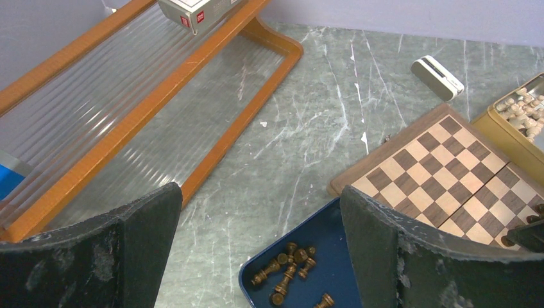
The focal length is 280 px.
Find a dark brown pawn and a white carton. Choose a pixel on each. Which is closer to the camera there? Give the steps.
Dark brown pawn: pixel (272, 267), depth ~ 36.0 cm
White carton: pixel (195, 13), depth ~ 32.7 cm
Depths: 32.7 < 36.0
Closer: white carton
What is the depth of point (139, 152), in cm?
44.1
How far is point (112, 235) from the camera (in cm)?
8.5
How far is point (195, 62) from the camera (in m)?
0.325
